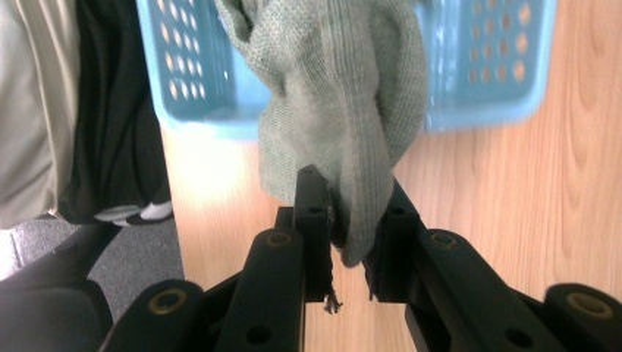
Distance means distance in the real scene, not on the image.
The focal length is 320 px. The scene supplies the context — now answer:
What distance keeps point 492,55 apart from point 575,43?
0.10 metres

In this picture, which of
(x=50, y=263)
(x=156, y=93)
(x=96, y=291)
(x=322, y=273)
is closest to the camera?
(x=322, y=273)

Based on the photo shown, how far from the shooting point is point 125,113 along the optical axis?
0.28 m

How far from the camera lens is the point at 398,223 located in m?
0.08

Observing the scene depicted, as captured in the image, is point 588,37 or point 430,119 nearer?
point 430,119

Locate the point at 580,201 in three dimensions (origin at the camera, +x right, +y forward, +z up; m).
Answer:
(0.242, 0.283, -0.023)

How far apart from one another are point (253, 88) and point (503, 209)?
0.24 metres

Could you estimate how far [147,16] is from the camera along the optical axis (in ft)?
0.51

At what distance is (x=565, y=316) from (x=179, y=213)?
0.863 feet

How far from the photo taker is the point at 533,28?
174 mm

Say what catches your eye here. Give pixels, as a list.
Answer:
- grey-green sock (345, 110)

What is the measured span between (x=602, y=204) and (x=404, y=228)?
12.51 inches

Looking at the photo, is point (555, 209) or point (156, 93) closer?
point (156, 93)

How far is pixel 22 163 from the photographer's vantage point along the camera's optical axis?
0.26m

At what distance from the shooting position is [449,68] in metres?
0.24

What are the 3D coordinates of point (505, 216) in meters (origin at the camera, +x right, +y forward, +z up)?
(0.174, 0.283, -0.036)

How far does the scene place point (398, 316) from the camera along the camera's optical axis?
1.000 ft

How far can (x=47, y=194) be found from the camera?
299mm
